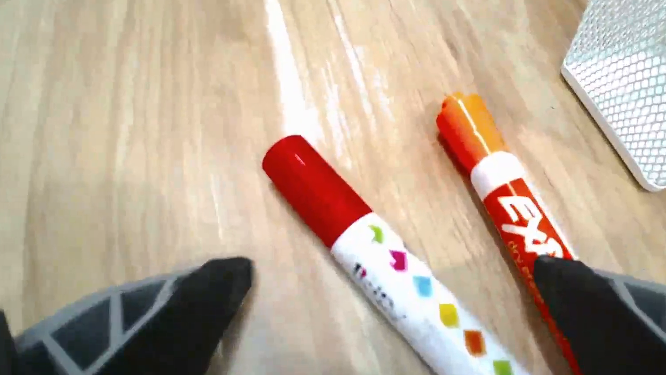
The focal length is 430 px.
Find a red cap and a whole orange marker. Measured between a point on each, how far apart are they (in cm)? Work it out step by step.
Red cap: at (315, 190), depth ≈ 12.3 cm
Whole orange marker: at (527, 230), depth ≈ 12.9 cm
Difference across the image ≈ 6.4 cm
Depth difference = 12.9 - 12.3 = 0.6 cm
Straight-line distance = sqrt(difference across the image^2 + depth difference^2) = sqrt(6.4^2 + 0.6^2) = 6.4 cm
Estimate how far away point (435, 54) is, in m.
0.184
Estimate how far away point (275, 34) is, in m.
0.176
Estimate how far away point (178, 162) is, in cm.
13.8
